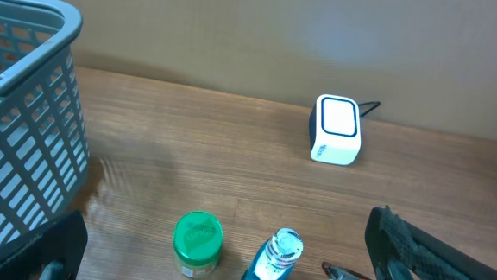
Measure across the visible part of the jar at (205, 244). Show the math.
Physical span ≈ 6.3 cm
Edges: (173, 244), (223, 244)
Span in the image = 223 - 173 = 50 px
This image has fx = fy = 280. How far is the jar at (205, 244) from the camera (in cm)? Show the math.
Distance from the camera = focal length · physical span / span in the image = 280 · 6.3 / 50 = 35.3 cm
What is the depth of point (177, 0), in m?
0.56
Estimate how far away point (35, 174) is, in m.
0.33
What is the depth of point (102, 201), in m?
0.47
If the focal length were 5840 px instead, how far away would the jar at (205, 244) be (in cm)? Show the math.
Distance from the camera = focal length · physical span / span in the image = 5840 · 6.3 / 50 = 735.8 cm
